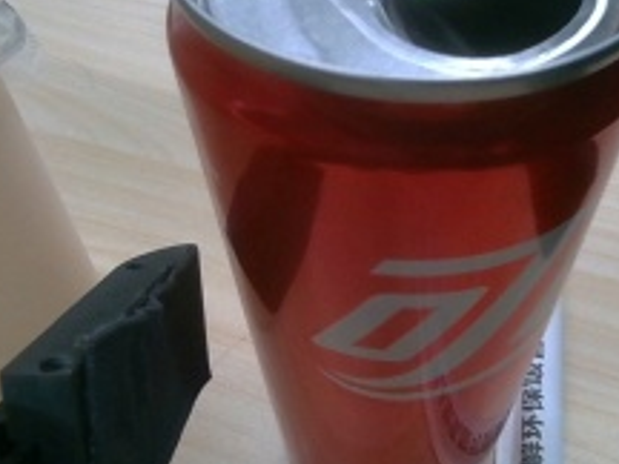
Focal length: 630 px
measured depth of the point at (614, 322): 20 cm.
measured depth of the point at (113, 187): 25 cm.
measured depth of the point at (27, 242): 13 cm.
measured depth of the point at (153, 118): 28 cm.
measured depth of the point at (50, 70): 30 cm.
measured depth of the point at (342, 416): 10 cm.
